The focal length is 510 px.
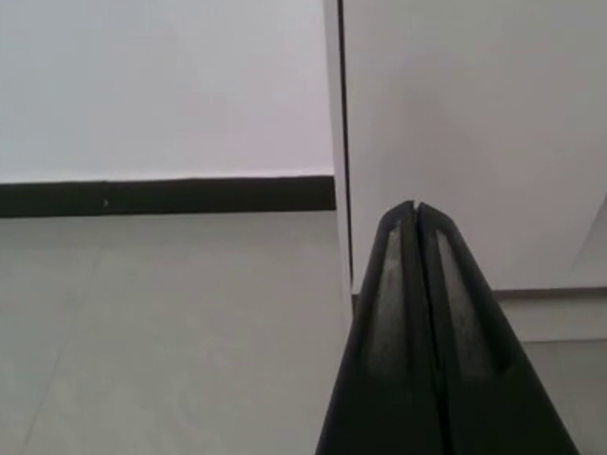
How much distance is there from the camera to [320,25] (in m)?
0.663

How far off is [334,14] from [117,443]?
584mm

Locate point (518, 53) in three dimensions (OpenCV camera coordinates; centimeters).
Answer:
(16.6, -13.5, 37.4)

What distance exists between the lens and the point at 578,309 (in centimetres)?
68.3

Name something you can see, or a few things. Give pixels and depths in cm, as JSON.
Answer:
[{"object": "grey floor", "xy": [111, 343], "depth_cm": 76.0}]

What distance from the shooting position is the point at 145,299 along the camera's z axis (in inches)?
31.47

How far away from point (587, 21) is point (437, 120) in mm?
134

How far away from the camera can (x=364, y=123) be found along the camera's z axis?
0.426 meters

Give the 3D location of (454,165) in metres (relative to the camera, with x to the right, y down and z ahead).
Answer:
(0.139, -0.057, 0.455)

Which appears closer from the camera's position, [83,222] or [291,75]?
[291,75]

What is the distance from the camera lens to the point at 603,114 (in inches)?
16.06

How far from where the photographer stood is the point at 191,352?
0.736 m

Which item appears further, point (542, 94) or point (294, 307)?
point (294, 307)

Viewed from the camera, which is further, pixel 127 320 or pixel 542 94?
pixel 127 320

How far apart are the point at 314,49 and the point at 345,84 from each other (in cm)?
30.8

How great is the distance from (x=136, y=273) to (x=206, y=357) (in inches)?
7.66

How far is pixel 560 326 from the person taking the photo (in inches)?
26.97

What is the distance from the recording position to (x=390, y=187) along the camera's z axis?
0.476 metres
